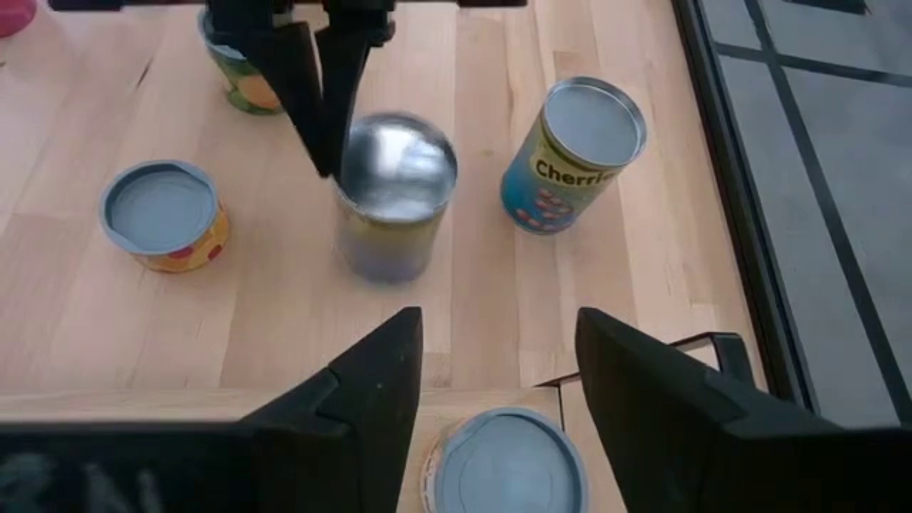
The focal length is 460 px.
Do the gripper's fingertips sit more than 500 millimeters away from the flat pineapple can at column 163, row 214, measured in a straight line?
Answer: no
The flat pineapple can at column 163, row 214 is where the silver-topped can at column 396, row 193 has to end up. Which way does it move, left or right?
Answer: left
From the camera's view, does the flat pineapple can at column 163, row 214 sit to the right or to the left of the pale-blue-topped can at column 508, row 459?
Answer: left
